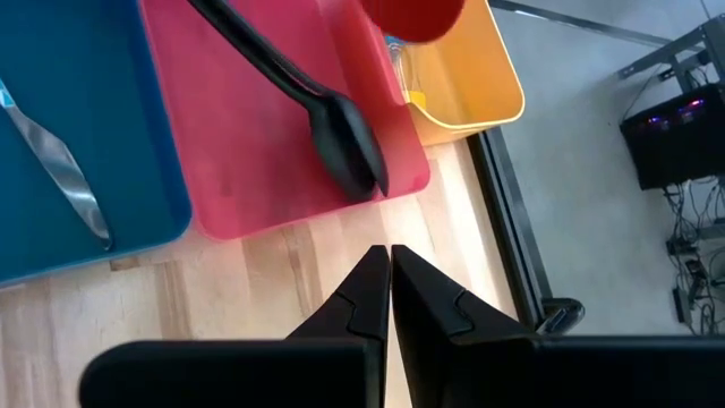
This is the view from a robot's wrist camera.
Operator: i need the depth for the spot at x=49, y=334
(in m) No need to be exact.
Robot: Looks like 0.22 metres.
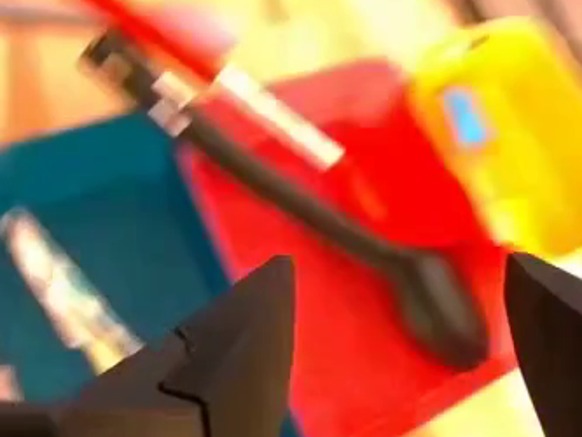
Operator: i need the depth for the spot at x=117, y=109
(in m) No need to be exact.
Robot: Looks like 0.46 metres.
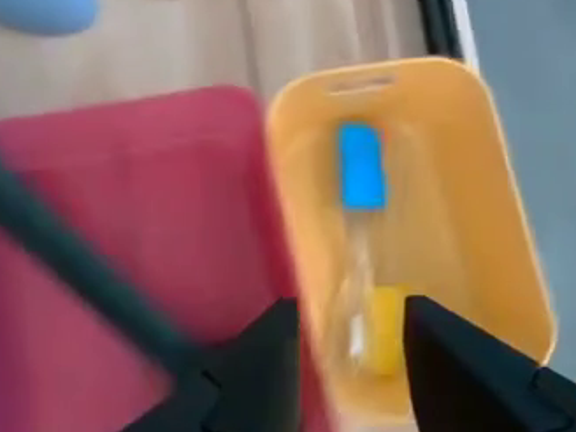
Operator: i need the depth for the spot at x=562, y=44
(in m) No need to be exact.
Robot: Looks like 1.51 metres.
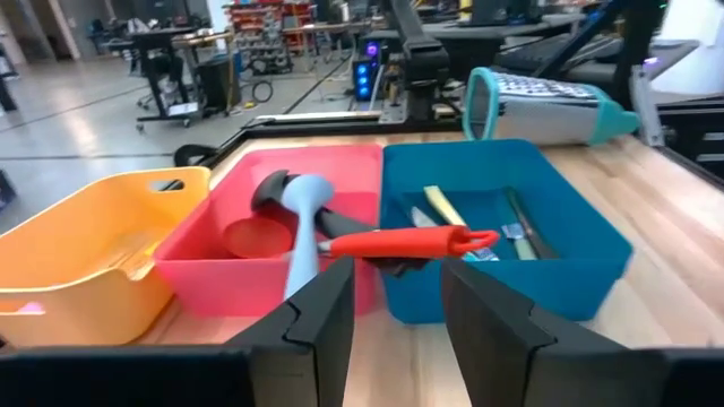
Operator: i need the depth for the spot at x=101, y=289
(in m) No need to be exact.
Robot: Looks like 0.27 metres.
